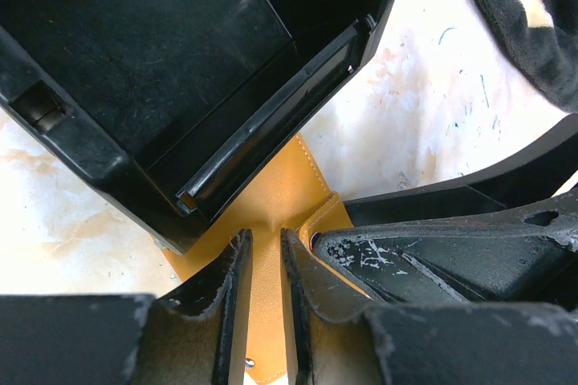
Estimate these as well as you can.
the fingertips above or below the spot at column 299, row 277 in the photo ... above
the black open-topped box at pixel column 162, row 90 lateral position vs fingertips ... left 42 mm
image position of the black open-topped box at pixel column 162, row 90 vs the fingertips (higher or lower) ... higher
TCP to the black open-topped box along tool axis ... 43 mm
